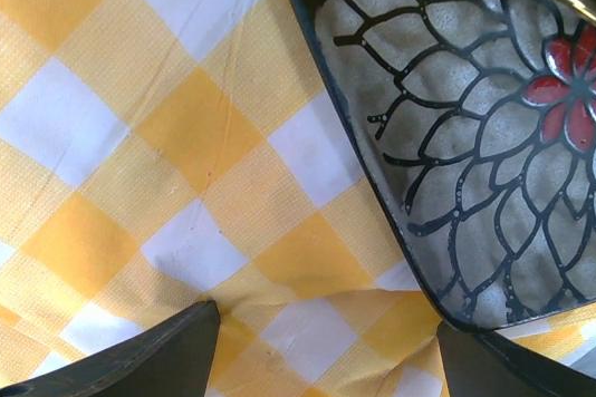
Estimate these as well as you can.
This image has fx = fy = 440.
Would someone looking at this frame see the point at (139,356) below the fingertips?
Yes.
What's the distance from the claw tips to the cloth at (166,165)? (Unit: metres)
About 0.069 metres.
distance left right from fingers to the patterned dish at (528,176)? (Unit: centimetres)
Around 5.6 centimetres to the right.
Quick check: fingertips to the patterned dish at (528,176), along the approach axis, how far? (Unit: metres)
The patterned dish at (528,176): 0.013 metres.
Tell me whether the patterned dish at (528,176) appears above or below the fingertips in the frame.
In the frame, the patterned dish at (528,176) is above the fingertips.
